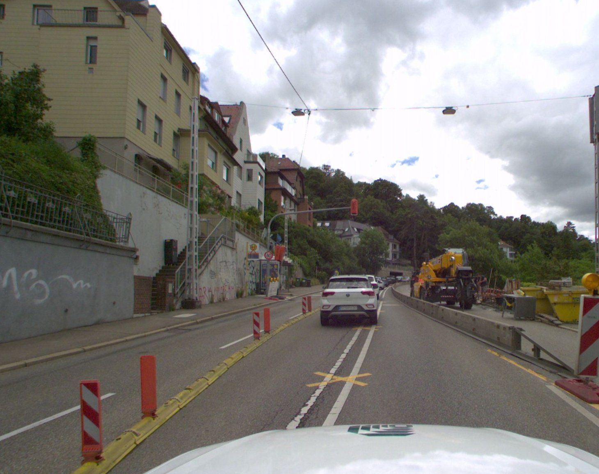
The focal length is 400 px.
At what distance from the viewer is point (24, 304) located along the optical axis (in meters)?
10.8

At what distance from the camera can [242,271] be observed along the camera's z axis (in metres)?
26.8

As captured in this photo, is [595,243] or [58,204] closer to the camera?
[58,204]

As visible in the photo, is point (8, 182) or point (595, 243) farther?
point (595, 243)

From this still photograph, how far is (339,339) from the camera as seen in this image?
935 cm

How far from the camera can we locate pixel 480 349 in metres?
7.28

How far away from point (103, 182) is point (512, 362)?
15.7 m

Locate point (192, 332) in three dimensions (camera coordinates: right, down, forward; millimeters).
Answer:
(-2940, 2743, 12095)

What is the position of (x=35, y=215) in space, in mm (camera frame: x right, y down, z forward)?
(-6794, -484, 12242)

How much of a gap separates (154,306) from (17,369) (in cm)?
909

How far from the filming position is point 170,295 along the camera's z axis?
17378 millimetres

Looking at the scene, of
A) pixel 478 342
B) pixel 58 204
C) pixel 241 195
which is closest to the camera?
pixel 478 342

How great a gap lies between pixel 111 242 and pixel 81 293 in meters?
1.82

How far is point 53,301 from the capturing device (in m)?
11.7

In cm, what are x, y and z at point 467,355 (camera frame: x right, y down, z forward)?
(313, 217, 680)

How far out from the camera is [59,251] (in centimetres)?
1194

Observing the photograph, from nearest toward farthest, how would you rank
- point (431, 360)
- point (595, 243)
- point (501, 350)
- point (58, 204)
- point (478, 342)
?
1. point (431, 360)
2. point (501, 350)
3. point (478, 342)
4. point (58, 204)
5. point (595, 243)

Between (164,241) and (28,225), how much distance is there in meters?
9.85

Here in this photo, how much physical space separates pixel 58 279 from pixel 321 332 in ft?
23.3

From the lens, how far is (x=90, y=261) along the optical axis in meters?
13.1

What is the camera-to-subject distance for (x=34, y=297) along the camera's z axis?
11.1 m

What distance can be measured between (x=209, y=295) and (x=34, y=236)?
10744 millimetres
